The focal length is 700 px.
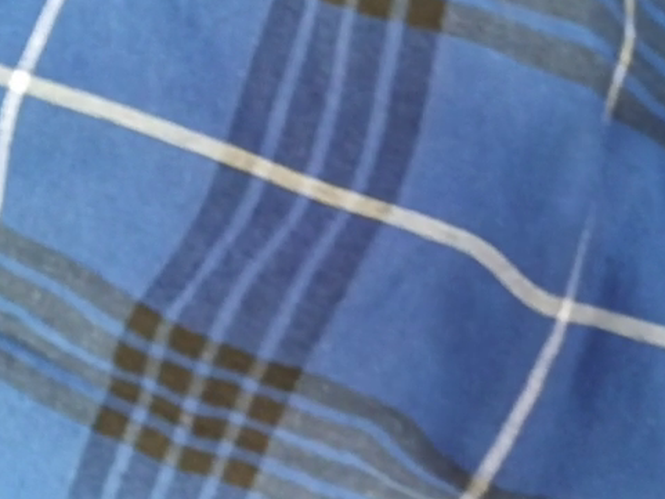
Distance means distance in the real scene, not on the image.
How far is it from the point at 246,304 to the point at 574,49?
79mm

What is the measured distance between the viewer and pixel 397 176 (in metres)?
0.134

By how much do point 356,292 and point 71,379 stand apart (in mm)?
67

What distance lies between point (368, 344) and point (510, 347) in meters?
0.028

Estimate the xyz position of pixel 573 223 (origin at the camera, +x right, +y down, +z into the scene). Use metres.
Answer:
(0.042, -0.005, 0.120)

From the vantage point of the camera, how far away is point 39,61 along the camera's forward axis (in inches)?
5.31

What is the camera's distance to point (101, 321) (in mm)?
146

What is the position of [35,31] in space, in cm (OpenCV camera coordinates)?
(-6.1, -4.5, 13.4)

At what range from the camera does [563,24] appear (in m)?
0.113

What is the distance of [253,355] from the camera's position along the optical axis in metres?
0.142

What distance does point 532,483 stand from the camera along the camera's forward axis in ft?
0.433

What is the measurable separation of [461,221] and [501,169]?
0.49 inches

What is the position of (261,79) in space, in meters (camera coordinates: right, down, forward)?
(-0.014, -0.034, 0.138)

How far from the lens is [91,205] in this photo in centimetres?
14.4

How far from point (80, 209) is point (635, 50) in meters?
0.116

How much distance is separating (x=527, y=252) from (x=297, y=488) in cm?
7.1

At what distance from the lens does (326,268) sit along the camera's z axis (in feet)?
0.453

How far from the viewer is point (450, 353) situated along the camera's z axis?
134 millimetres
